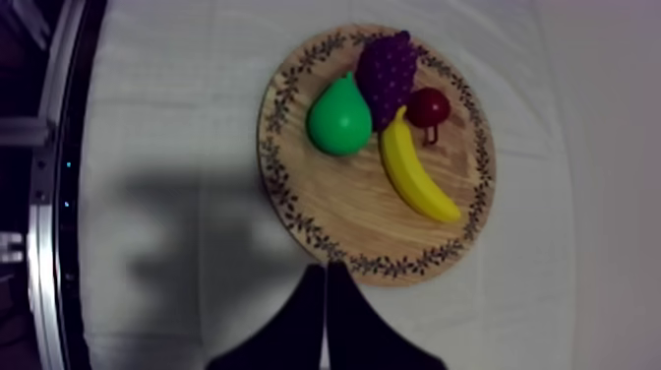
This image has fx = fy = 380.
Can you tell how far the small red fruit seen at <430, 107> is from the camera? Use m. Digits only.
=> 0.419
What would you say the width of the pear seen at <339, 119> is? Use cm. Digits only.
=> 6.6
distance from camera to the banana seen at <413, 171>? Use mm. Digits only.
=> 397
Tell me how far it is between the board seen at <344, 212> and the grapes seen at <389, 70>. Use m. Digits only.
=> 0.157
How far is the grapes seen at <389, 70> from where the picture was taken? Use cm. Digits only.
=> 39.2
